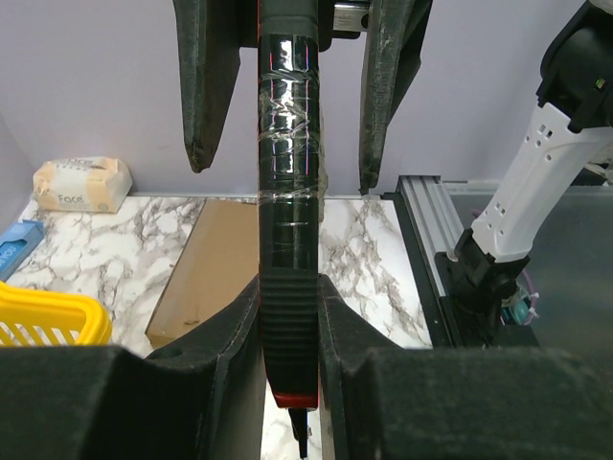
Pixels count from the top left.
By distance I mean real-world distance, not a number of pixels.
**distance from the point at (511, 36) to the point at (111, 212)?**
763 mm

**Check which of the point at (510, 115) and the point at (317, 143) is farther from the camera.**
the point at (510, 115)

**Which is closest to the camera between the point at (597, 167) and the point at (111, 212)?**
the point at (111, 212)

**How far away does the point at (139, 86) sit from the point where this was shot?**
640 mm

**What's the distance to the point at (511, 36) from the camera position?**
616 mm

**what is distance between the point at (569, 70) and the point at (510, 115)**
406 mm

